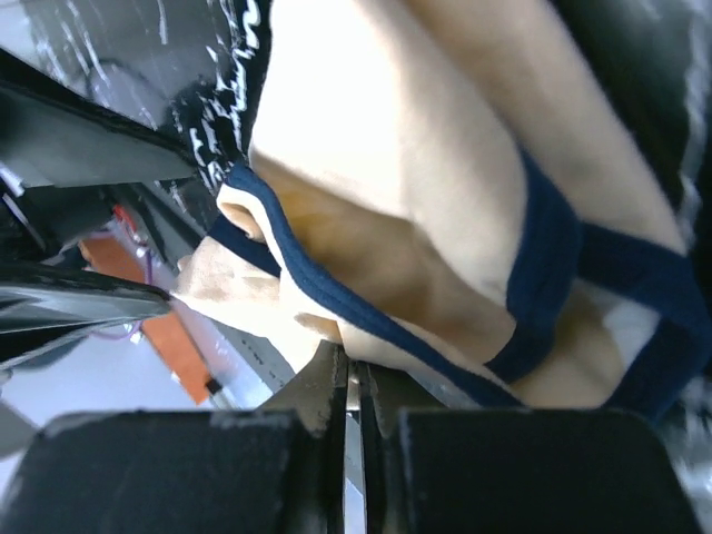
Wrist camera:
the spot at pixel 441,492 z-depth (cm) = 3.0
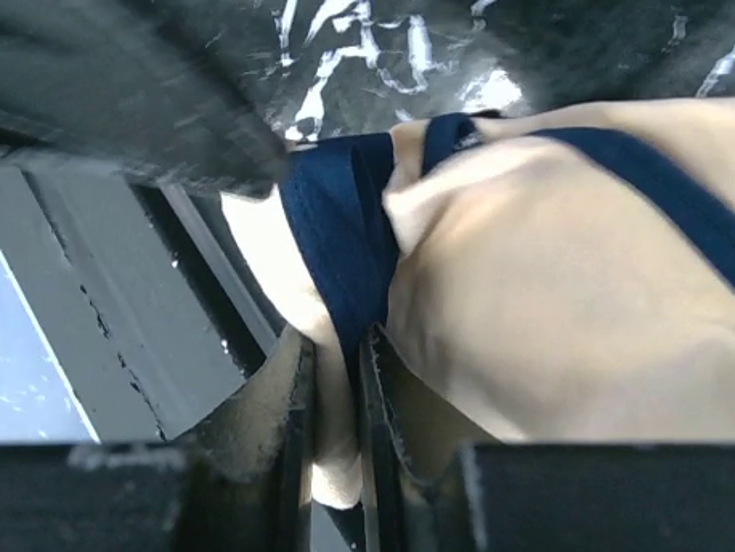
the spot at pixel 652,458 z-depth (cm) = 3.5
